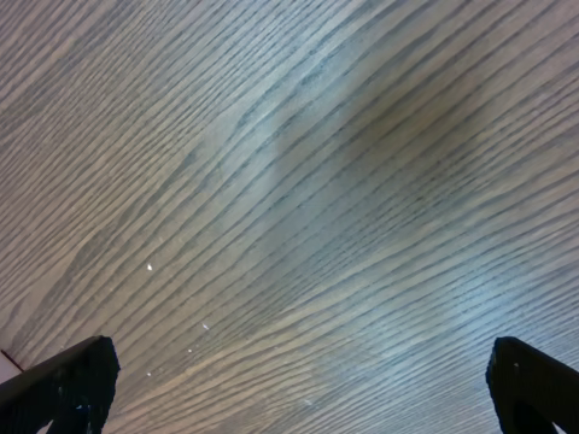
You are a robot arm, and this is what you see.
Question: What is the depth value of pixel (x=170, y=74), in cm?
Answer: Close to 22.7 cm.

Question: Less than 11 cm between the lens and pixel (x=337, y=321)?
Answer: No

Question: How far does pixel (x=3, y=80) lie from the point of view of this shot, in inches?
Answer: The camera is 9.6 in from pixel (x=3, y=80).

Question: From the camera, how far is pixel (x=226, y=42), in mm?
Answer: It's roughly 216 mm from the lens.

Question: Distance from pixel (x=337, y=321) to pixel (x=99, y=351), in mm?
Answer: About 195 mm apart.

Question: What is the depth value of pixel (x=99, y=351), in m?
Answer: Pixel (x=99, y=351) sits about 0.090 m away.

